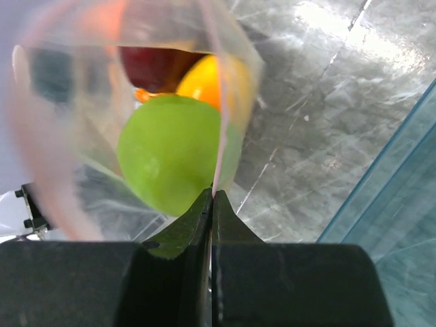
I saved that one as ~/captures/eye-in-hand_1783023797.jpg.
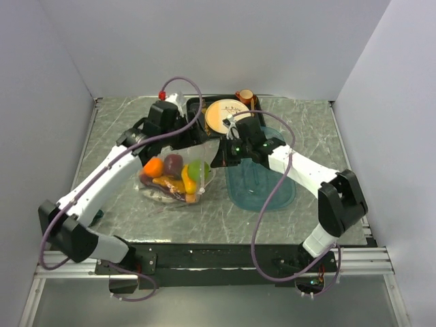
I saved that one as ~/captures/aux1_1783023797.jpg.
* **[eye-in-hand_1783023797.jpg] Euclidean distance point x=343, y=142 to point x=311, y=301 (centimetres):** 23
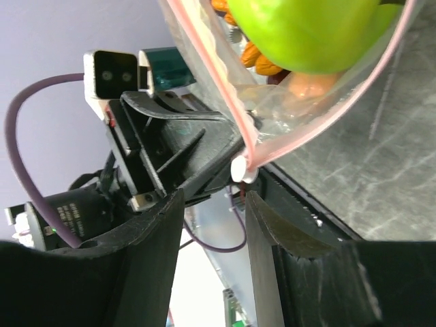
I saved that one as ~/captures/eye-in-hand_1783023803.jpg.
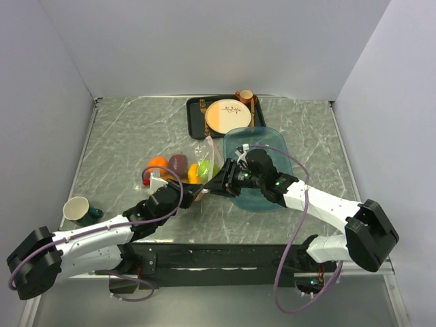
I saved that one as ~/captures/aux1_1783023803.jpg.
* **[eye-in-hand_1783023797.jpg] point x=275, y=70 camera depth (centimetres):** 27
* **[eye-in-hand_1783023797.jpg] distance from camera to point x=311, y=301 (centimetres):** 3
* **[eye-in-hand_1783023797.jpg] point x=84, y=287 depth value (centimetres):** 3
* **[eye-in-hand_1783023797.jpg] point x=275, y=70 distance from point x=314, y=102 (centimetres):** 5
